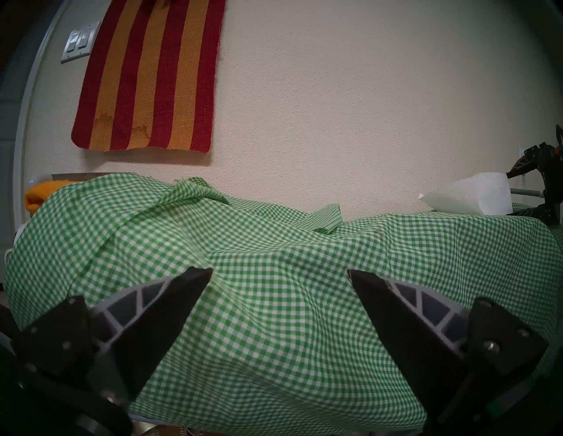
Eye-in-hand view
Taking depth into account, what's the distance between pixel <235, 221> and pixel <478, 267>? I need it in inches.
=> 10.8
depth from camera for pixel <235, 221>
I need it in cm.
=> 23.1
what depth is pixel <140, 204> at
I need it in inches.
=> 6.6
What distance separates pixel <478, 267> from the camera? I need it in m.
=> 0.202
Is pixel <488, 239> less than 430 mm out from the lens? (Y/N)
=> Y
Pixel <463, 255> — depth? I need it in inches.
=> 8.0
